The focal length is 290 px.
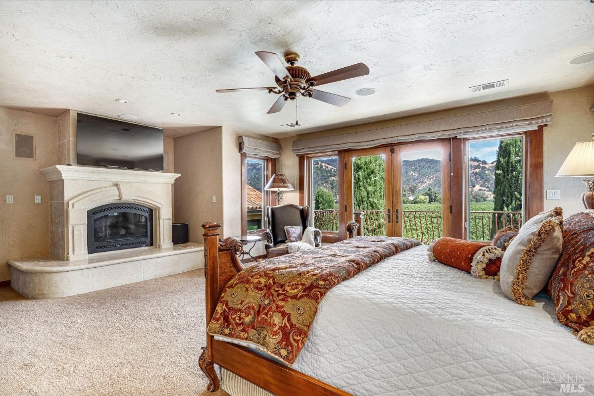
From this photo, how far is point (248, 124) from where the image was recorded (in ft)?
15.9

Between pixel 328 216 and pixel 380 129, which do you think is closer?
pixel 380 129

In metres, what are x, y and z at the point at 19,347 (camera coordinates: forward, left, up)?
(2.29, 2.20, -1.18)

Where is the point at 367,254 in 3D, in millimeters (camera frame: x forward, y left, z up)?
(1971, -480, -383)

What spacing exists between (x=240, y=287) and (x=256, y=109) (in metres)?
2.96

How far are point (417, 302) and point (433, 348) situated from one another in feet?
0.69

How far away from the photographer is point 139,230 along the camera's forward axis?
15.5 ft

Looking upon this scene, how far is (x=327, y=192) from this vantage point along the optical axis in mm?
5461

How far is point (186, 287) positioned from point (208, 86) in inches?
98.8

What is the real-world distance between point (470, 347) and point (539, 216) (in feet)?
3.53

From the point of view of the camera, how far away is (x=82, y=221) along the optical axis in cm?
392

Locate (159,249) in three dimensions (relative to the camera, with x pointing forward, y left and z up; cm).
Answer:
(467, 222, -83)

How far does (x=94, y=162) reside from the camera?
410 centimetres

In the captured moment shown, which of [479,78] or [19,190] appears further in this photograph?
[19,190]

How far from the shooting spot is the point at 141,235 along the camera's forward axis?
4.72 metres

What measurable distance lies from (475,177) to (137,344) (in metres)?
4.42

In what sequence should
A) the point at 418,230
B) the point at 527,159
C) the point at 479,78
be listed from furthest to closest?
the point at 418,230 > the point at 527,159 > the point at 479,78

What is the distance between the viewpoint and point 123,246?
4.47m

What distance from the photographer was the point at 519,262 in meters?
1.29

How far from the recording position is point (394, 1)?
72.3 inches

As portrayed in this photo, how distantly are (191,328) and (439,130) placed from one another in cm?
396

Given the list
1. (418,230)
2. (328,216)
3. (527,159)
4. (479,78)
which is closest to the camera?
(479,78)

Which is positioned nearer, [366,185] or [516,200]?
[516,200]
